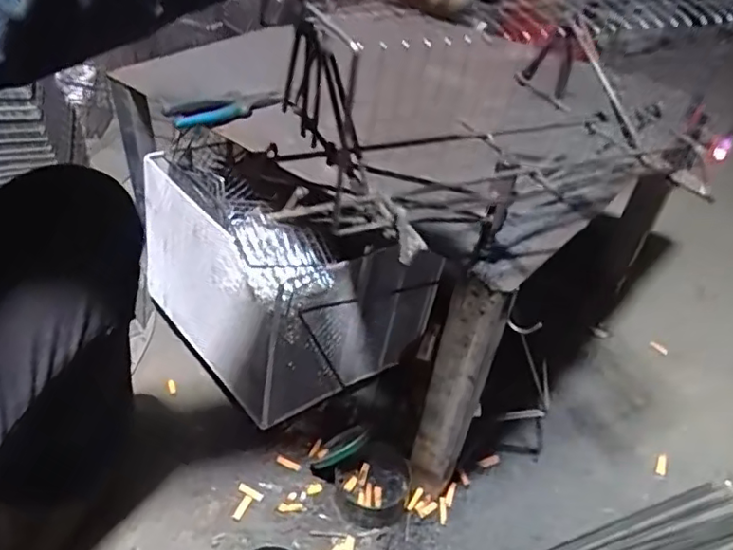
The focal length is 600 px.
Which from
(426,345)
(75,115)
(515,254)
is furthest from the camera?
(426,345)

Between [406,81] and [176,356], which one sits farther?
[176,356]

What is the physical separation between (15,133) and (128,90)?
162 mm

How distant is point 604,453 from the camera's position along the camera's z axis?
34.28 inches

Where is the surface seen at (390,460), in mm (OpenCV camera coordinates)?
(30, 244, 797)

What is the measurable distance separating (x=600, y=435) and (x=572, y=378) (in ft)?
0.36

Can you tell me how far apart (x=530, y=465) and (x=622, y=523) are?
12.5cm

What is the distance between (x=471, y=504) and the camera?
30.94 inches

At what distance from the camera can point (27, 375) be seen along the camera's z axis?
0.43m

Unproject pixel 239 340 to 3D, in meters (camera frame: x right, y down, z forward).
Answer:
(-0.168, 0.087, 0.785)

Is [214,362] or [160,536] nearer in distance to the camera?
[160,536]

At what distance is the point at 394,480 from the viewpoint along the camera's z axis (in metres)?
0.79

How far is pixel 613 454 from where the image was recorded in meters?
0.87

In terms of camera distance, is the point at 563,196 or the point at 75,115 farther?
the point at 75,115

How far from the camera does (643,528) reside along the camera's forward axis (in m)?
0.78

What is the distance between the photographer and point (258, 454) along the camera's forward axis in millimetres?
817

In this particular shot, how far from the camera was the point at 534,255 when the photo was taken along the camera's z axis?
1.841 ft

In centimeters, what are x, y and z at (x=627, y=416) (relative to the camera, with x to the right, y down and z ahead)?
(37.8, 20.7, 90.9)

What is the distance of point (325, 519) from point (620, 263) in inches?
23.64

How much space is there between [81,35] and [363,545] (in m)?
0.63

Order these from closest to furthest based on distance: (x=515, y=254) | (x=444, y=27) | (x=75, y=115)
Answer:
1. (x=444, y=27)
2. (x=515, y=254)
3. (x=75, y=115)

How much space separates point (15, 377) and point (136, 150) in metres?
0.53

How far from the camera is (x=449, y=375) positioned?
0.64 metres
